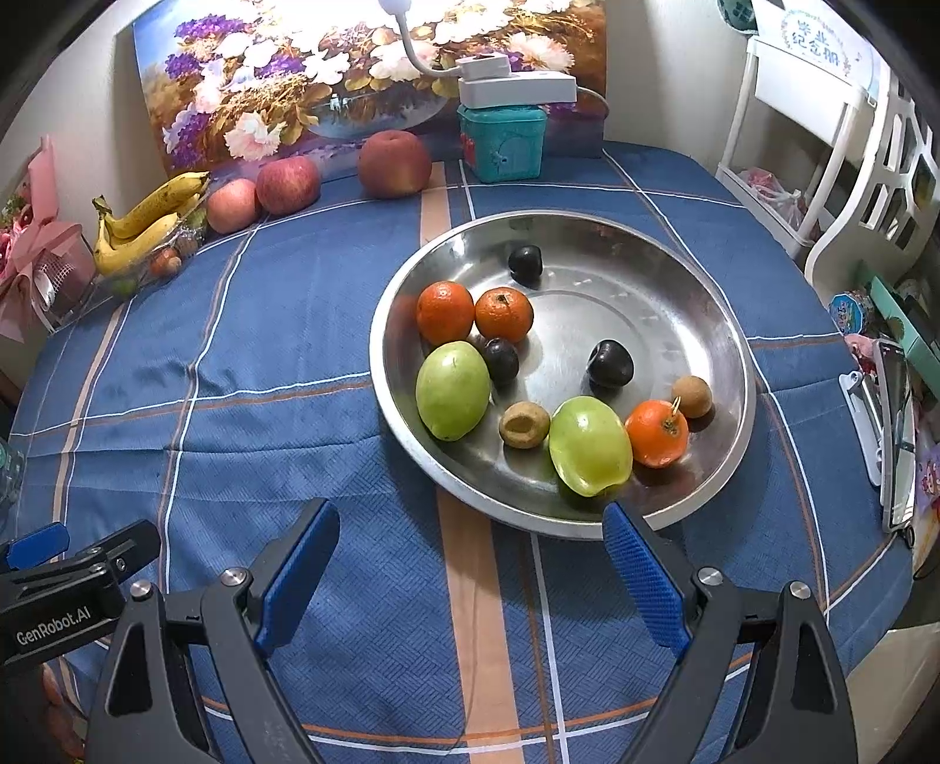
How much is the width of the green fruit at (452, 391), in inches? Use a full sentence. The green fruit at (452, 391) is roughly 1.5 inches across.
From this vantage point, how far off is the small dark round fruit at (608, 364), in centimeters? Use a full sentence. The small dark round fruit at (608, 364) has a depth from the camera of 19.6 centimeters.
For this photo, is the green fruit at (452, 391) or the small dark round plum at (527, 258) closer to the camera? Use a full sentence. Measured from the camera, the closer of the green fruit at (452, 391) and the small dark round plum at (527, 258) is the green fruit.
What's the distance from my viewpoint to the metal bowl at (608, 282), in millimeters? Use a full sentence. From the viewpoint of this photo, the metal bowl at (608, 282) is 253 millimeters away.
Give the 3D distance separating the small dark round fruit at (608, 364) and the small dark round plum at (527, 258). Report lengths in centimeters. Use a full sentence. Taking depth into account, the small dark round fruit at (608, 364) and the small dark round plum at (527, 258) are 10.3 centimeters apart.
